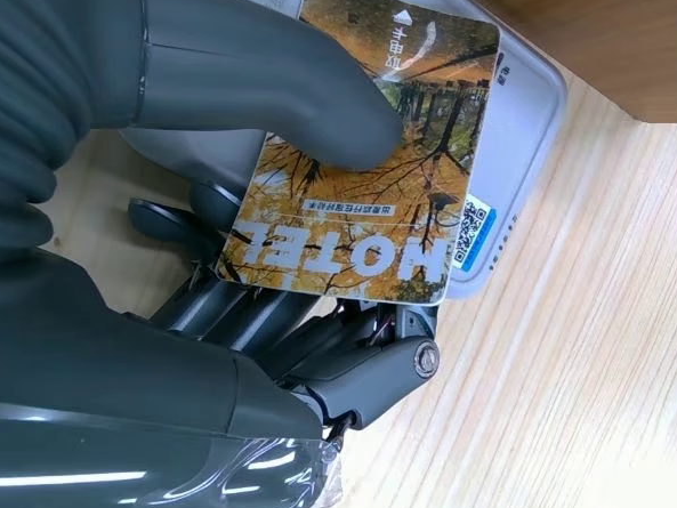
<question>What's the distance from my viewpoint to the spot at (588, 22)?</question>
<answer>163 mm or so.</answer>
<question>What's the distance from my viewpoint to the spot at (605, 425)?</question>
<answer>267 mm or so.</answer>
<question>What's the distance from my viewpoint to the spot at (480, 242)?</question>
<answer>171 mm or so.</answer>
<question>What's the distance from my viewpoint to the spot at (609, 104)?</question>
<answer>224 mm or so.</answer>
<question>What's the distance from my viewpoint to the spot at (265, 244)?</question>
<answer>135 mm or so.</answer>
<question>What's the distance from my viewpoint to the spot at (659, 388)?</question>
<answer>281 mm or so.</answer>
